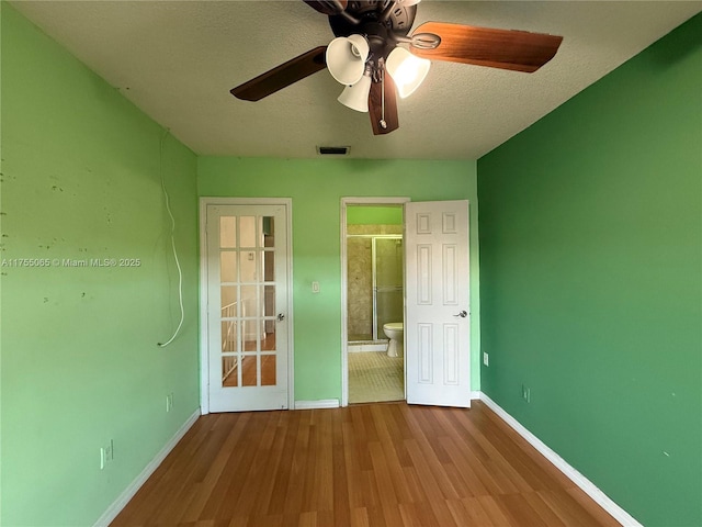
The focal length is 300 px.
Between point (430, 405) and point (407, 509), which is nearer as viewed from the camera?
point (407, 509)

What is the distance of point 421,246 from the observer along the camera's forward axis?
9.50 ft

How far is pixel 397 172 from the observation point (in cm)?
299

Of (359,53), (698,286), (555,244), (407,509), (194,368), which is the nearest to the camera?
(359,53)

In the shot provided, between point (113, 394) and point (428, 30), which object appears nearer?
point (428, 30)

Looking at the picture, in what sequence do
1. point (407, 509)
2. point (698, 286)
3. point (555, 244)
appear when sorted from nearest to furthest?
point (698, 286), point (407, 509), point (555, 244)

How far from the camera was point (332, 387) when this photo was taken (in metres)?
2.90

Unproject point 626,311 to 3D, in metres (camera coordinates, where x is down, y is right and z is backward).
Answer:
(0.25, 1.46, -1.58)

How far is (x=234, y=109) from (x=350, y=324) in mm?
3634

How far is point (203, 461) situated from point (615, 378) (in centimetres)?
269

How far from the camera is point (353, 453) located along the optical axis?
7.16 feet

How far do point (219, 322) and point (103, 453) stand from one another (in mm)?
1315

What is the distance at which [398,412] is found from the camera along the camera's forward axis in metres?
2.78

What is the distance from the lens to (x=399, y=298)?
4.96 metres

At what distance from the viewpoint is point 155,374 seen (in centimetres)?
210

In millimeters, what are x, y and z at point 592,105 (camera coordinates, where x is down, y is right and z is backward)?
(-925, 1422, -1746)

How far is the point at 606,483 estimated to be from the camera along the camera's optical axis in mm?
1698

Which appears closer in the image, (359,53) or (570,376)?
(359,53)

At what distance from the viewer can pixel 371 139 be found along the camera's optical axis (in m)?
2.48

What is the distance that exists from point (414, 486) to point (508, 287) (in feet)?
5.59

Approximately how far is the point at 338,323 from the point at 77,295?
1.95 meters

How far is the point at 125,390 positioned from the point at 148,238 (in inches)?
38.3

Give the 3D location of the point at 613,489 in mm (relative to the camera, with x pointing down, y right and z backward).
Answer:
(1255, 1462, -1653)
